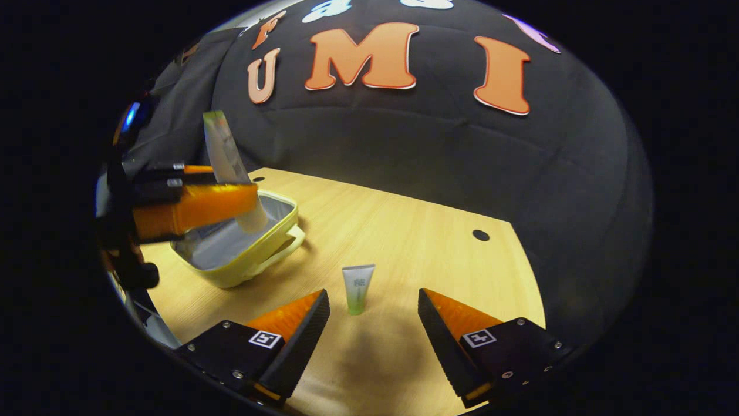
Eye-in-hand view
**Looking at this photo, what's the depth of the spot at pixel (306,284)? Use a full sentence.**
Relative to the camera, the spot at pixel (306,284) sits at a depth of 0.296 m.

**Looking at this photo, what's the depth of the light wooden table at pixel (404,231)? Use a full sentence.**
Relative to the camera, the light wooden table at pixel (404,231) sits at a depth of 0.461 m.

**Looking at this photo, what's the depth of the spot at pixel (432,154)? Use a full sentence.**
Relative to the camera, the spot at pixel (432,154) sits at a depth of 0.505 m.

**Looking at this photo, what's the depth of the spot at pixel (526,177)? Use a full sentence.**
Relative to the camera, the spot at pixel (526,177) sits at a depth of 0.411 m.

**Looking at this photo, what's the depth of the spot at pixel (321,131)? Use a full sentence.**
Relative to the camera, the spot at pixel (321,131) sits at a depth of 0.587 m.

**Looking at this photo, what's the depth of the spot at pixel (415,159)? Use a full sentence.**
Relative to the camera, the spot at pixel (415,159) sits at a depth of 0.535 m.

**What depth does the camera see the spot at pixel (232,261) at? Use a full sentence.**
Along the camera's viewing axis, the spot at pixel (232,261) is 0.221 m out.

